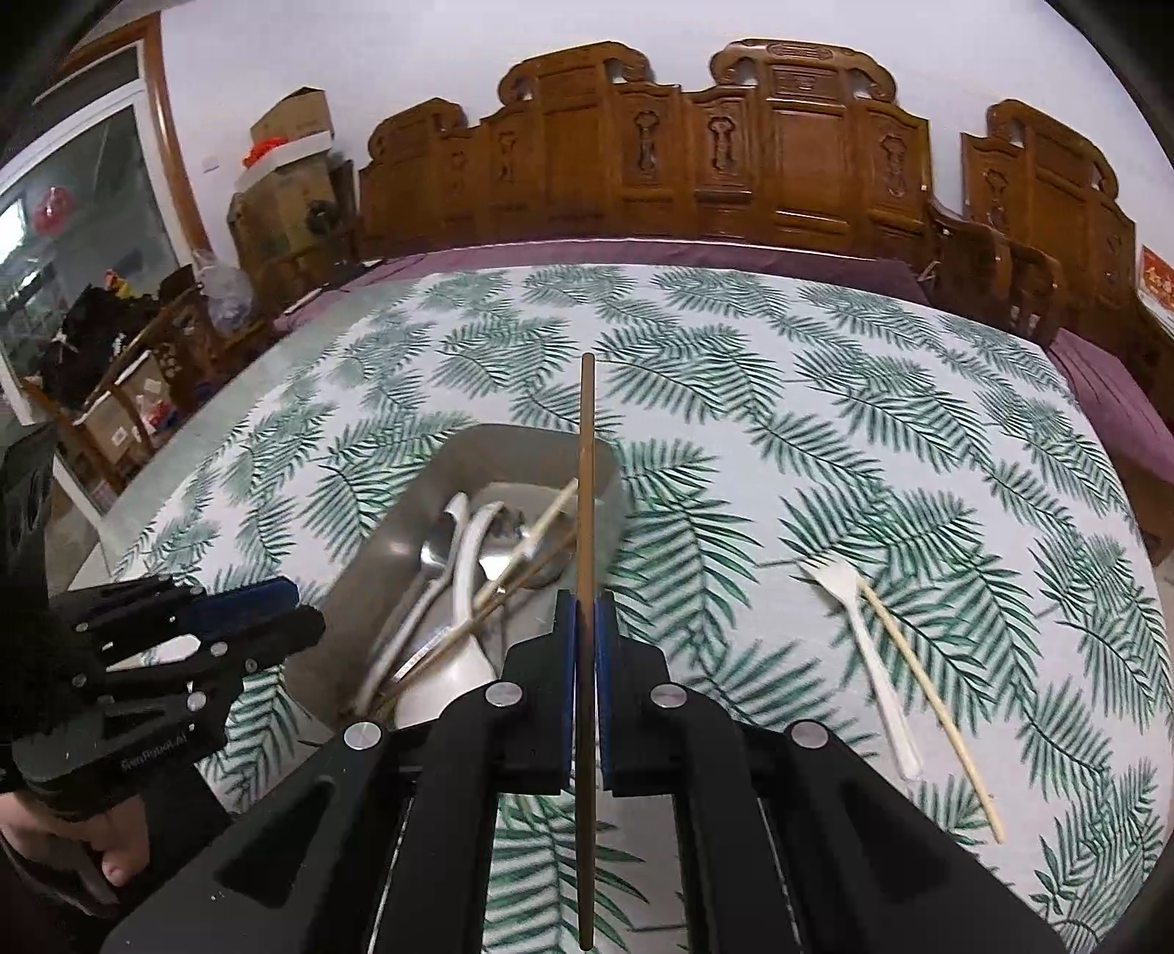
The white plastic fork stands 0.022 meters high.
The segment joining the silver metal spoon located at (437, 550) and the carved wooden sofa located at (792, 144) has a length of 1.302 meters.
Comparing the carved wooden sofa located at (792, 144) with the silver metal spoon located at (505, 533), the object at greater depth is the carved wooden sofa.
